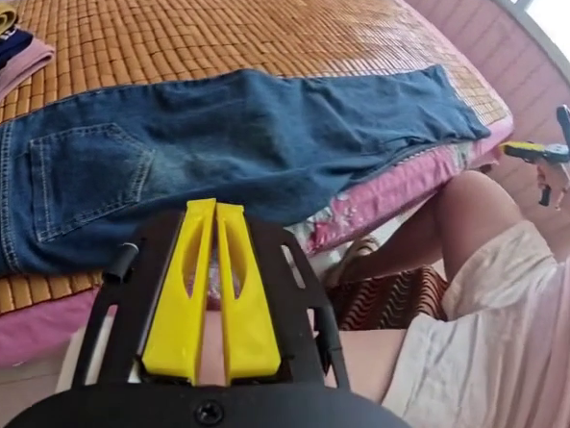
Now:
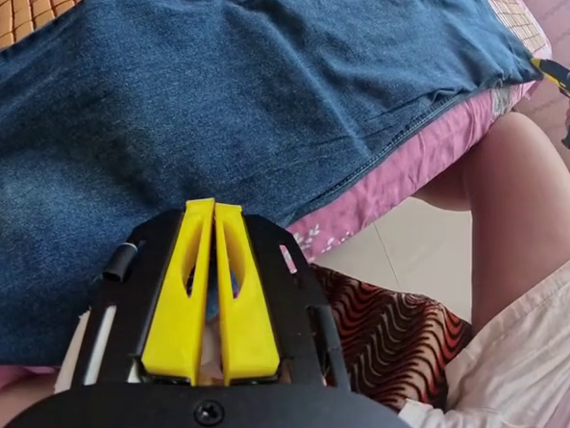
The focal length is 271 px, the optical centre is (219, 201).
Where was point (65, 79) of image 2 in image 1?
[236, 107]
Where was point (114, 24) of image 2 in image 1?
[257, 87]
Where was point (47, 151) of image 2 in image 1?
[226, 140]
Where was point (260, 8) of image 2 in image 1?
[317, 93]
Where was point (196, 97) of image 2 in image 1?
[297, 132]
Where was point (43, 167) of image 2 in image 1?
[224, 148]
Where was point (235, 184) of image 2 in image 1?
[319, 172]
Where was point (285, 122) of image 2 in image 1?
[337, 150]
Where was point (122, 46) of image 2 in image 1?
[263, 99]
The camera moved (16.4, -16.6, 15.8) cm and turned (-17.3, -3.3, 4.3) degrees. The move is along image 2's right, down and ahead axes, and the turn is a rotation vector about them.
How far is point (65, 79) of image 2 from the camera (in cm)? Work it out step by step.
Match in image 1: (236, 107)
Lens distortion: too large to triangulate
Depth: about 19.6 cm
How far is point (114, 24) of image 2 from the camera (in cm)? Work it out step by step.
Match in image 1: (257, 87)
Lens distortion: too large to triangulate
Depth: about 20.3 cm
